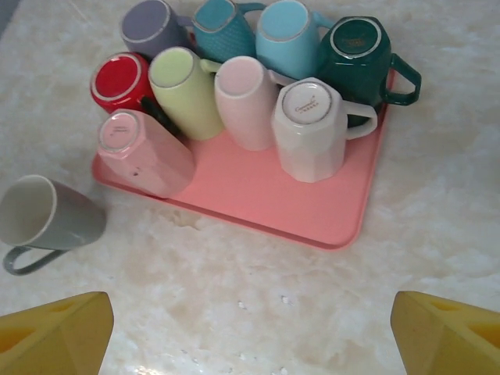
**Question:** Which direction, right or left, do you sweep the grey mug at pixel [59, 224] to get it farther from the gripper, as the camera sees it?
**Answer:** left

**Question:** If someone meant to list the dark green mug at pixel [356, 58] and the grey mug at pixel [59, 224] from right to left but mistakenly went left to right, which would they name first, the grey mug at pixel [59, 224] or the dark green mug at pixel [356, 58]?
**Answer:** the grey mug

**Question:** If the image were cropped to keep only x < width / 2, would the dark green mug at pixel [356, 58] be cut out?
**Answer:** yes

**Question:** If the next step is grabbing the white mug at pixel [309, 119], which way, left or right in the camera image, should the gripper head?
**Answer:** right

